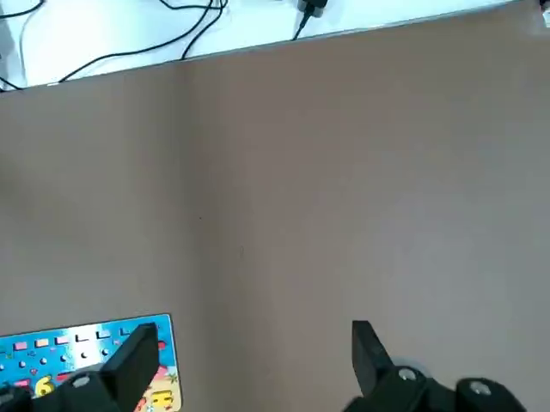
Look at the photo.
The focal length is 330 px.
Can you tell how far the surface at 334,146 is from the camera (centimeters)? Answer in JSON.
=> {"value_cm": 62.8}
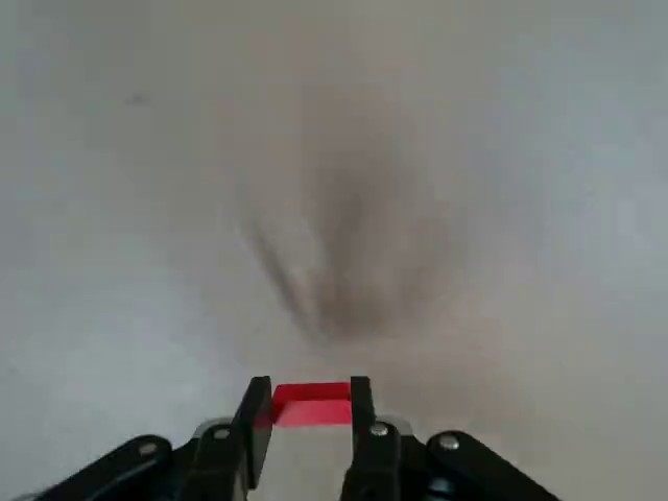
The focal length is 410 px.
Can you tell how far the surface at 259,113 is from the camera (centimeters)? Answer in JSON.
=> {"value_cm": 16.6}
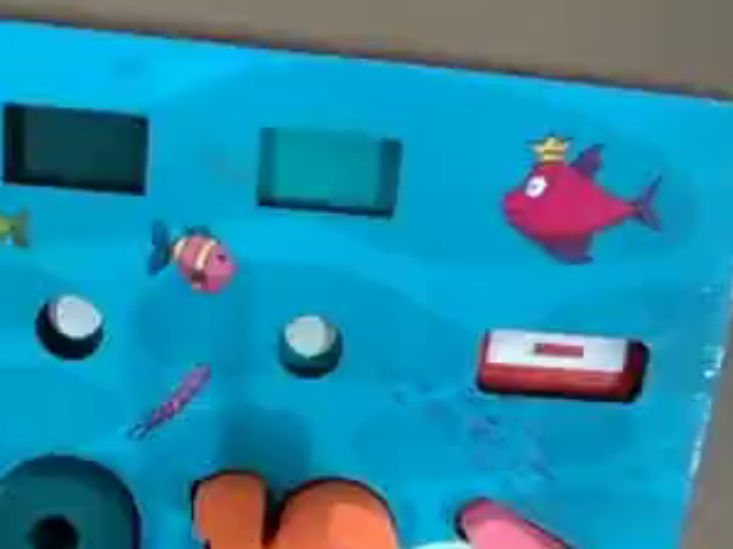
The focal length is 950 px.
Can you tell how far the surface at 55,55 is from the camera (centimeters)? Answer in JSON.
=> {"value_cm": 16.5}
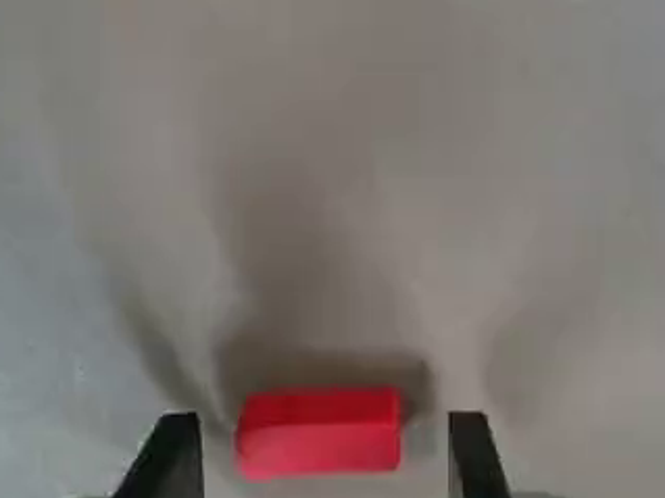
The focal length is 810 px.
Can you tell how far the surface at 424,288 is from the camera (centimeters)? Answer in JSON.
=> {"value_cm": 15.9}
